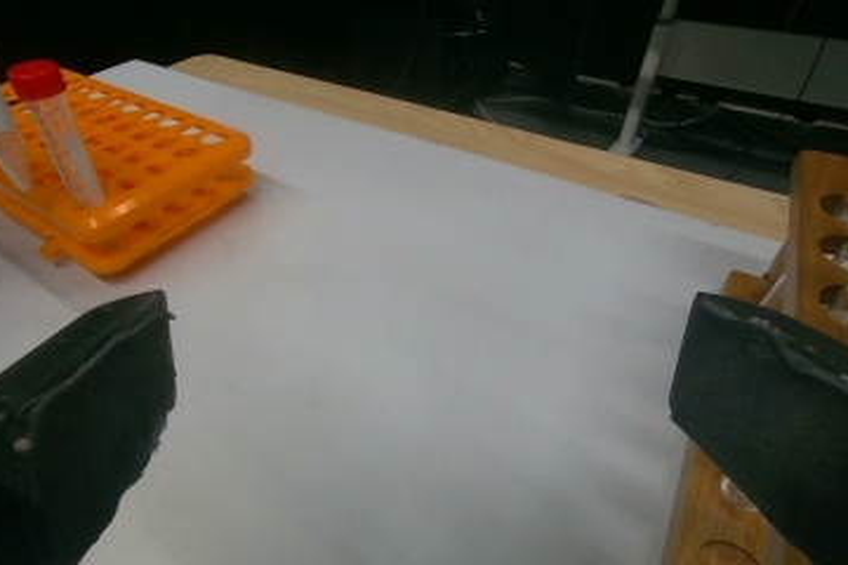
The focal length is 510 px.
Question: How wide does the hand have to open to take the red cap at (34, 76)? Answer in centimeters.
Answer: about 2.0 cm

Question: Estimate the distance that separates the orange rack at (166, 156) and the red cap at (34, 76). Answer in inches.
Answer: about 3.8 in

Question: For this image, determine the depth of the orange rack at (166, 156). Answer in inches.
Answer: about 12.4 in

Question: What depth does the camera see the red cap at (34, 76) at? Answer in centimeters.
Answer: about 22.3 cm

